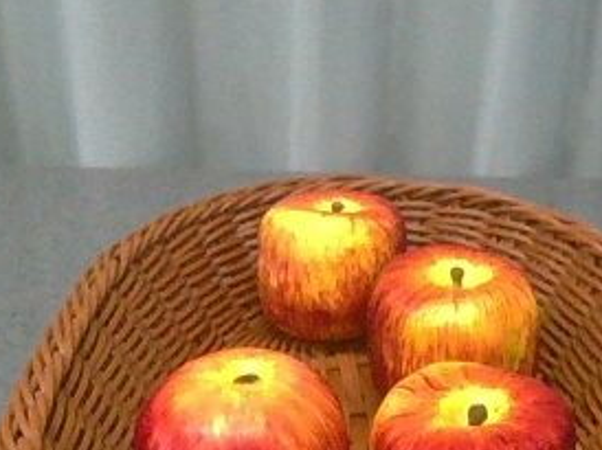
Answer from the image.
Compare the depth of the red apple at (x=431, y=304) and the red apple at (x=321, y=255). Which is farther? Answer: the red apple at (x=321, y=255)
